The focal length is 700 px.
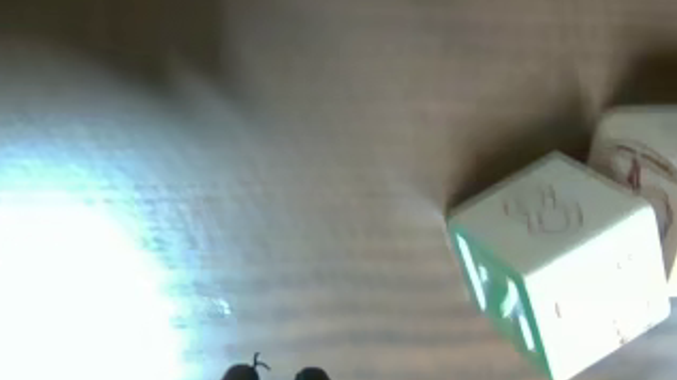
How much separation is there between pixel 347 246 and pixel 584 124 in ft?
0.203

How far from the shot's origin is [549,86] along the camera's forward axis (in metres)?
0.155

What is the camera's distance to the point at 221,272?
0.460 ft

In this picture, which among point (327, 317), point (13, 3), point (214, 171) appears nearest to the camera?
point (13, 3)

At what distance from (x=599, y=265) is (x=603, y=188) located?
17 mm

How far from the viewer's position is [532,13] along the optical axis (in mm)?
146

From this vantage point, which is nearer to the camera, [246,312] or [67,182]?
[67,182]

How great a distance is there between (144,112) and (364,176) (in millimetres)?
48

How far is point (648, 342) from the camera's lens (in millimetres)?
203

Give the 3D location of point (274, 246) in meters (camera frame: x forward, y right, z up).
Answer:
(0.143, -0.014, -0.012)

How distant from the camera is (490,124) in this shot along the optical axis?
6.01 inches

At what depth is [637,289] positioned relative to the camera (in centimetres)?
14.5

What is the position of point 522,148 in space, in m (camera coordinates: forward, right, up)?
(0.159, 0.040, 0.009)

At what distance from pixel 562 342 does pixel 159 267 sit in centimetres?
8.1

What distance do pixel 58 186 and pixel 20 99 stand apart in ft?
0.057

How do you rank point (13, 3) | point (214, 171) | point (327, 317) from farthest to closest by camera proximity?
point (327, 317) → point (214, 171) → point (13, 3)

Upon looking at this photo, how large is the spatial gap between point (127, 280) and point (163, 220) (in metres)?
0.014

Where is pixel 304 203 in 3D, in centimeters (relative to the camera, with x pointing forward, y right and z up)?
(14.2, -0.7, -0.3)

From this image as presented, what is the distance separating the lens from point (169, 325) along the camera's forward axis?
5.52 inches

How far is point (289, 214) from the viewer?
0.141 m

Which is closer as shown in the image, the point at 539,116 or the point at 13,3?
the point at 13,3

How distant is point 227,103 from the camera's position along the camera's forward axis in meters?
0.127
